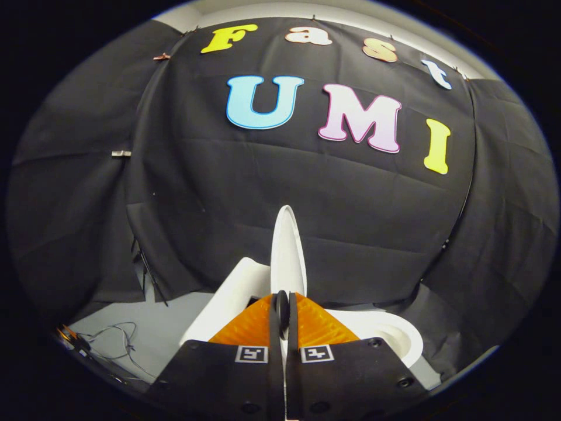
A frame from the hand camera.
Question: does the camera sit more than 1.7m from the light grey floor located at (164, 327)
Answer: No.

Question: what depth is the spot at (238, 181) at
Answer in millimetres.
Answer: Depth: 799mm.

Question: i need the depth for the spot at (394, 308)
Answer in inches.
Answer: It's about 40.1in away.

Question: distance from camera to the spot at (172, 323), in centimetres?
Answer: The spot at (172, 323) sits about 94.8cm away.

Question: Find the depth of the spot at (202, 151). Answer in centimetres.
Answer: Maybe 77.2cm.

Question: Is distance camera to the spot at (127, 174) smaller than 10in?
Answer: No.

